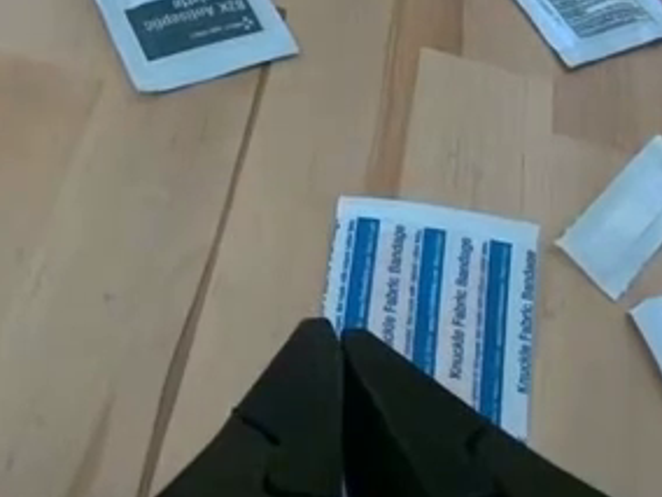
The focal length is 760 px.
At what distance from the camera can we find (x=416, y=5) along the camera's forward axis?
245 mm

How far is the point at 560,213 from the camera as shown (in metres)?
0.22

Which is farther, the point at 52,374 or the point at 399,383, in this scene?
the point at 52,374

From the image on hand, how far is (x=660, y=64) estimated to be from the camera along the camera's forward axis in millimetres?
255

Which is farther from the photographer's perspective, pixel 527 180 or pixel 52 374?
pixel 527 180

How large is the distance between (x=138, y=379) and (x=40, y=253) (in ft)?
0.13

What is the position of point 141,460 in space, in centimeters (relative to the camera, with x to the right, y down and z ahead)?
(-4.2, 4.7, 16.4)

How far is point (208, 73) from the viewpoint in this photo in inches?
8.46

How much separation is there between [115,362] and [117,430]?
0.02 m

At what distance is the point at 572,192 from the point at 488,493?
0.571 ft

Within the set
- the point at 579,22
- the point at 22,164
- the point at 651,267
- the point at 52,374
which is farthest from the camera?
the point at 579,22

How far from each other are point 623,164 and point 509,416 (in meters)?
0.09

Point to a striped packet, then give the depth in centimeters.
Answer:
(430, 304), 19.7 centimeters

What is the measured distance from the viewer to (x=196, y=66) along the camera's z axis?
0.21 metres

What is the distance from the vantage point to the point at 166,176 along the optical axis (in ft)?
0.65

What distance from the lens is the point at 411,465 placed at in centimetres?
7.0

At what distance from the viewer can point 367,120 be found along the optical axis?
0.720 feet

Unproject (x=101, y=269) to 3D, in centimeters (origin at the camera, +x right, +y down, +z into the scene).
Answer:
(-5.6, 0.5, 18.2)
